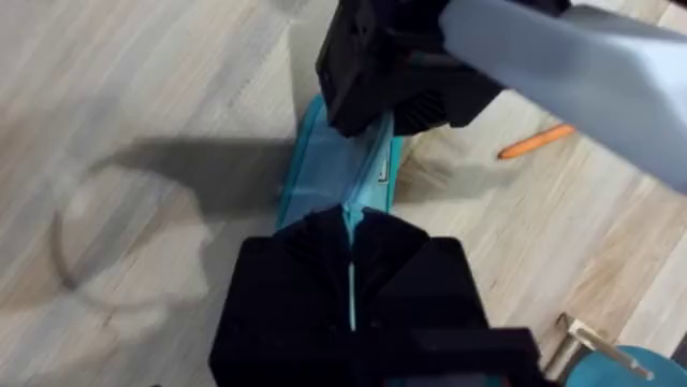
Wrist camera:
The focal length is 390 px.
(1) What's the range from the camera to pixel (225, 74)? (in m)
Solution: Pixel (225, 74) sits about 0.288m away.
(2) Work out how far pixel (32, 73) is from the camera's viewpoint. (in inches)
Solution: Around 10.1in.
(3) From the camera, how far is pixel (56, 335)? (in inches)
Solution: The camera is 11.0in from pixel (56, 335).
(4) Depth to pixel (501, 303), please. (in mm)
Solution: About 377mm from the camera.
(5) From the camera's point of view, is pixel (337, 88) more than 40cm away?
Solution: Nope.
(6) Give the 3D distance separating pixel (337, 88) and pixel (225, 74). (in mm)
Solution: Roughly 140mm.
